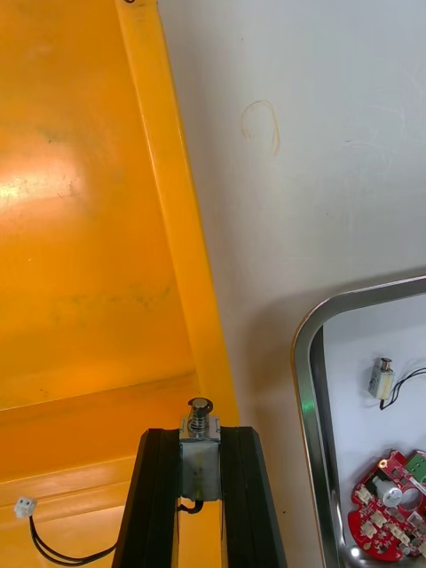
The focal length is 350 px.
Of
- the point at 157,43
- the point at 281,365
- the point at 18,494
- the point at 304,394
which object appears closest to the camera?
the point at 157,43

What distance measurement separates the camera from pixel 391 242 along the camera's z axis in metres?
0.231

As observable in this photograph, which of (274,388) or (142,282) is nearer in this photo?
(142,282)

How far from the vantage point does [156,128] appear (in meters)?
0.145

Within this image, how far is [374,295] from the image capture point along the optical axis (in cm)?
20.4

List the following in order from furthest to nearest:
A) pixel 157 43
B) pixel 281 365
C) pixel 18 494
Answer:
pixel 281 365, pixel 18 494, pixel 157 43

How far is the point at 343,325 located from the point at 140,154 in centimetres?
17.4

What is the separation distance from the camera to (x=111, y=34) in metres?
0.194

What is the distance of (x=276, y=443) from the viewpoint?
0.262 metres

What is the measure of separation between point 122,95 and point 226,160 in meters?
0.071

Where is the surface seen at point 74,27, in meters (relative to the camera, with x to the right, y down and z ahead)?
(-0.072, -0.138, 0.192)

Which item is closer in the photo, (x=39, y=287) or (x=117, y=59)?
(x=117, y=59)

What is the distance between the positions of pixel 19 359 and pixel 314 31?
0.276 metres

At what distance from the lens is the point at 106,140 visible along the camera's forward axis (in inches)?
8.13

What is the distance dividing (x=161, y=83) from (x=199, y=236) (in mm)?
65

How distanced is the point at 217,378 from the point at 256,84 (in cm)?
16.8

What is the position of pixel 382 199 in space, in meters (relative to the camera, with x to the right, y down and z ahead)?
(0.115, -0.049, 0.224)

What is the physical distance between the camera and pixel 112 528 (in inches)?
10.60

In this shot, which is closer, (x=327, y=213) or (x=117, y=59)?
(x=117, y=59)

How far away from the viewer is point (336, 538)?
0.817 ft

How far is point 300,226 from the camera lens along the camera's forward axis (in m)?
0.225

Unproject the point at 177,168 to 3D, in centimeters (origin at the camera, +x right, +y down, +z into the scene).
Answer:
(-1.2, -4.6, 14.9)

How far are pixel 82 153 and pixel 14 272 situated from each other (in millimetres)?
87
